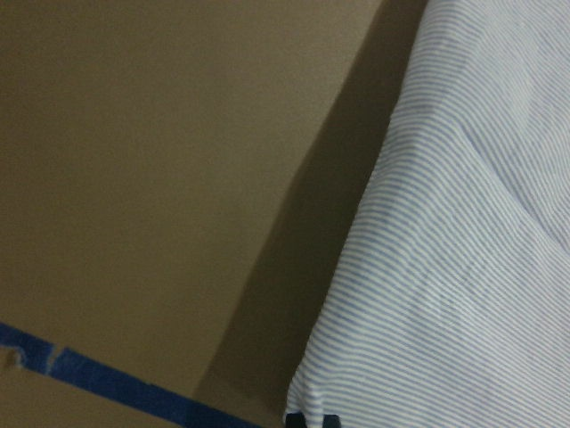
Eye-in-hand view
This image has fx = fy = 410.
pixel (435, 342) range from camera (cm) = 18
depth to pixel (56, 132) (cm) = 13
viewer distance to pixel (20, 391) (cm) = 13
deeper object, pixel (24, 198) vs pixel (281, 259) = pixel (281, 259)
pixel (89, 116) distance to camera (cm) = 14
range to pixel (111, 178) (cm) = 14
